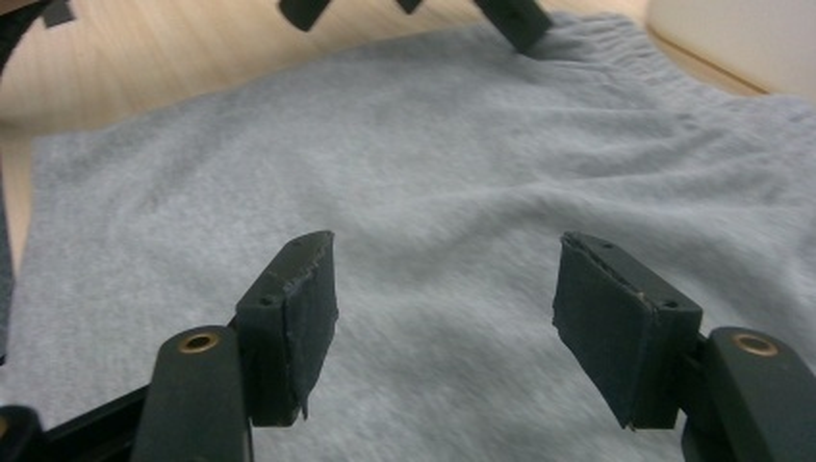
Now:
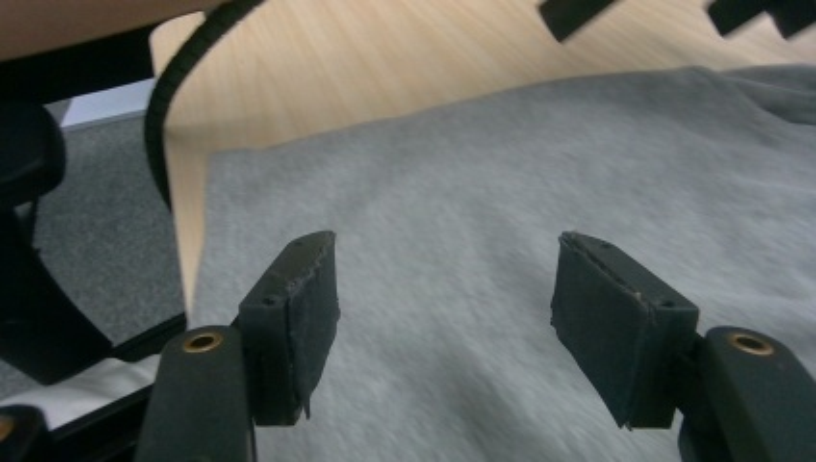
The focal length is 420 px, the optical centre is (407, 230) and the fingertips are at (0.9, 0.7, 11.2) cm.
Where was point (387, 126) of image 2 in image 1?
[214, 98]
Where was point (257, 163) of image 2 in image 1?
[84, 142]
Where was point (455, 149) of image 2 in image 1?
[277, 112]
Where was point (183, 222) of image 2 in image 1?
[12, 204]
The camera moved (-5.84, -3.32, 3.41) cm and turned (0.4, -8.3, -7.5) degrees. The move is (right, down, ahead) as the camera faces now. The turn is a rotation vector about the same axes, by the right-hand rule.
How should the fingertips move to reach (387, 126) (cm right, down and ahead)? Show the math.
Same point in image 1: (214, 98)
Lens distortion: small
With the camera's turn undone = (214, 98) rotated by (-0.4, 8.3, 7.5) degrees = (301, 89)
Disparity in x = 301 - 387 = -86 px
Pixels from centre = 301 - 407 = -106 px
Depth = (focal length * move right - pixels from centre * move ahead) / disparity = (420 * (-5.84) - (-106) * 3.41) / (-86) = (-2452.8 - (-361.46)) / (-86) = -2091.34 / (-86) = 24.3 cm
Right of the camera = (x - centre x) * depth / focal length = (387 - 407) * 24.3 / 420 = -1.2 cm
Down from the camera = (y - centre y) * depth / focal length = (126 - 230) * 24.3 / 420 = -6.0 cm
From the fingertips = (right, down, depth) - fingertips = (-1.2, -6.0, 24.3) - (0.9, 0.7, 11.2) = (-2.1, -6.7, 13.1) cm
Would the fingertips close on that exact spot? no
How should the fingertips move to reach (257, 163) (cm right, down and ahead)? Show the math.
Same point in image 1: (84, 142)
Lens distortion: small
With the camera's turn undone = (84, 142) rotated by (-0.4, 8.3, 7.5) degrees = (184, 119)
Disparity in x = 184 - 257 = -73 px
Pixels from centre = 184 - 407 = -223 px
Depth = (focal length * move right - pixels from centre * move ahead) / disparity = (420 * (-5.84) - (-223) * 3.41) / (-73) = (-2452.8 - (-760.43)) / (-73) = -1692.37 / (-73) = 23.2 cm
Right of the camera = (x - centre x) * depth / focal length = (257 - 407) * 23.2 / 420 = -8.3 cm
Down from the camera = (y - centre y) * depth / focal length = (163 - 230) * 23.2 / 420 = -3.7 cm
From the fingertips = (right, down, depth) - fingertips = (-8.3, -3.7, 23.2) - (0.9, 0.7, 11.2) = (-9.2, -4.4, 12.0) cm
Would the fingertips close on that exact spot? no
